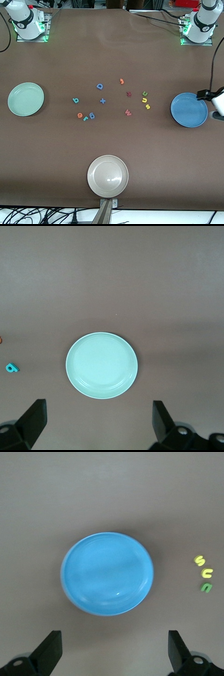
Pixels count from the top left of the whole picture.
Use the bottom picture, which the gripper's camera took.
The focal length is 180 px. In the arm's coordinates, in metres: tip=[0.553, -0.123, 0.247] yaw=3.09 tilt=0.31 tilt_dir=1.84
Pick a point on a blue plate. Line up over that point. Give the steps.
Blue plate: at (108, 573)
Going straight down, the gripper lands at: (110, 552)
Offset right in the picture ≈ -0.009 m
Offset up in the picture ≈ -0.049 m
Picture right, in the arm's axes = (cos(yaw), sin(yaw)) = (cos(3.09), sin(3.09)) = (-0.999, 0.052)
Picture up, in the arm's axes = (-sin(yaw), cos(yaw)) = (-0.052, -0.999)
Move = offset right × picture right + offset up × picture up = -0.009 × (-0.999, 0.052) + (-0.049) × (-0.052, -0.999) = (0.012, 0.048) m
Target = tip + move = (0.553, -0.123) + (0.012, 0.048) = (0.565, -0.075) m
Distance to move = √(0.012² + 0.048²) = 0.049 m
Lined up before moving (within 0.02 m)? 0.049 ≥ 0.02, so no
